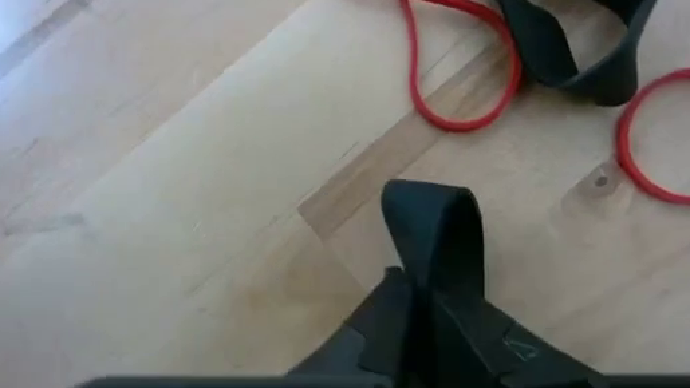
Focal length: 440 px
<question>Tell me how far into the scene the spot at column 298, row 7 sits, measured from the camera.
(A) 0.077m (B) 0.203m (C) 0.048m (D) 0.125m</question>
<answer>D</answer>
<question>Give me the depth of the spot at column 306, row 4.
(A) 0.236m (B) 0.125m</question>
<answer>B</answer>
<question>Which object has the greater depth, the spot at column 130, row 174 or the spot at column 669, row 228?
(A) the spot at column 669, row 228 (B) the spot at column 130, row 174</question>
<answer>B</answer>
<question>Distance between the spot at column 306, row 4 and the spot at column 596, row 127 please
(A) 0.342m (B) 0.086m (C) 0.680m (D) 0.172m</question>
<answer>B</answer>
<question>Estimate the real-world distance between the spot at column 282, row 359 and the spot at column 130, row 174.
(A) 0.031m (B) 0.066m</question>
<answer>B</answer>
